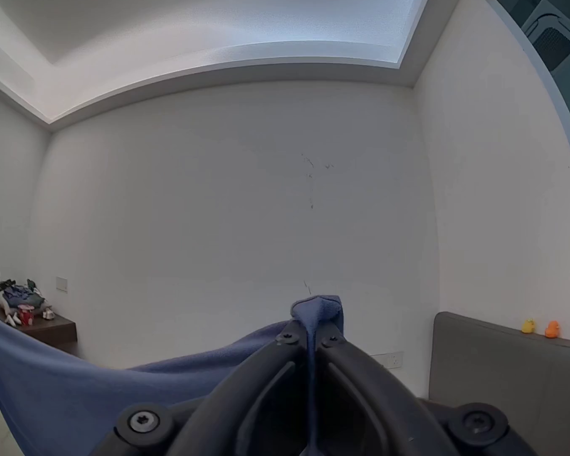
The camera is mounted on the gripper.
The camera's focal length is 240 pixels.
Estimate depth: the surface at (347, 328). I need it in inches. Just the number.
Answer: 41.1
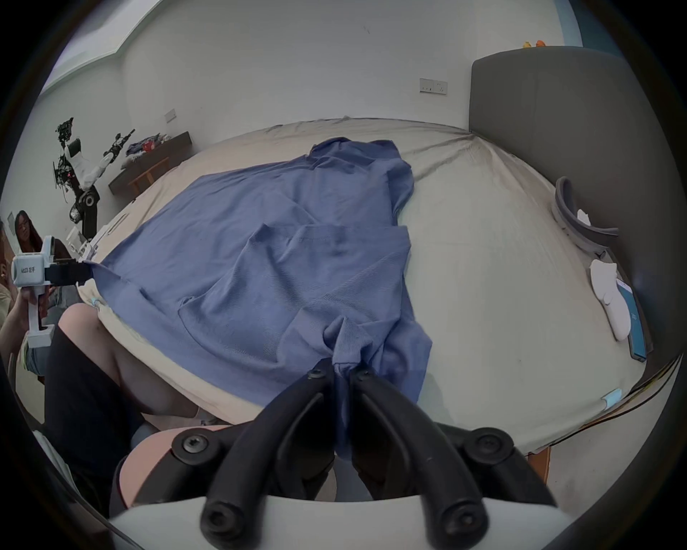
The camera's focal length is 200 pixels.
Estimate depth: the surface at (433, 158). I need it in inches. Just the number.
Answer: 16.5
